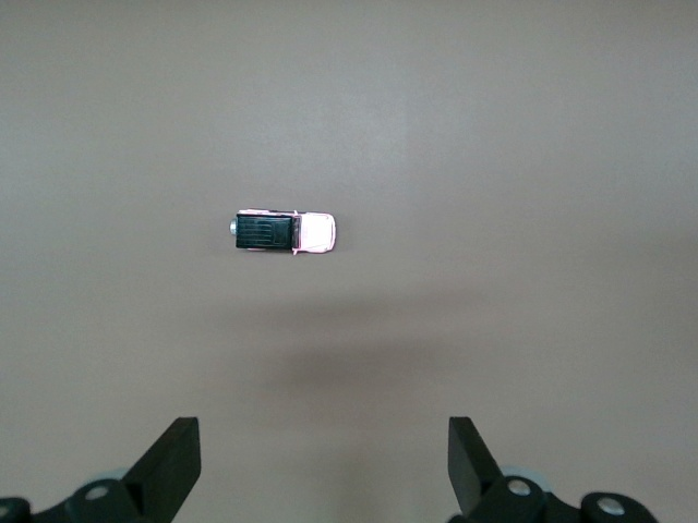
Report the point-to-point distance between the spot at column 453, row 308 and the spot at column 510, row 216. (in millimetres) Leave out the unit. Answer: 146
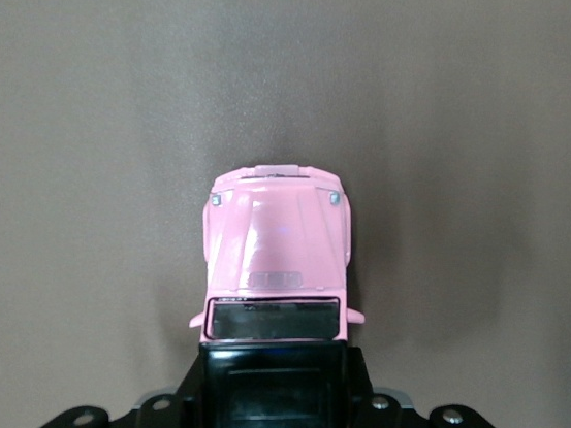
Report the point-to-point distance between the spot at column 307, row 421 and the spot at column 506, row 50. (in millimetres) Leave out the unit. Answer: 151
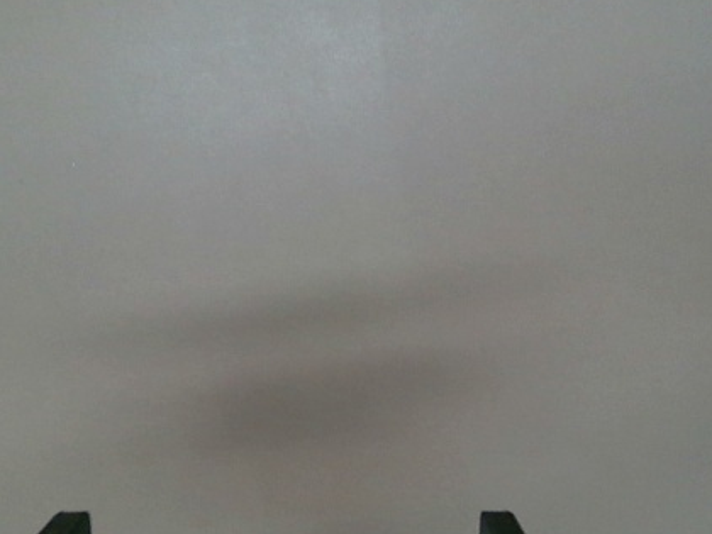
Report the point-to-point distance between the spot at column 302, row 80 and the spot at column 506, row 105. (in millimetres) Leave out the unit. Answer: 172
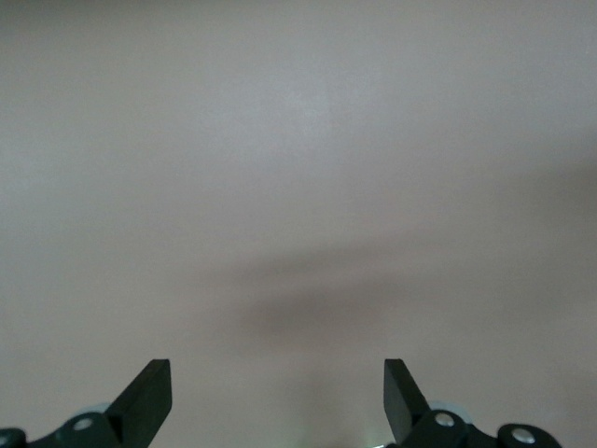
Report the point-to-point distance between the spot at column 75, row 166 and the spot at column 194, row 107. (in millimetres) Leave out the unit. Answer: 231
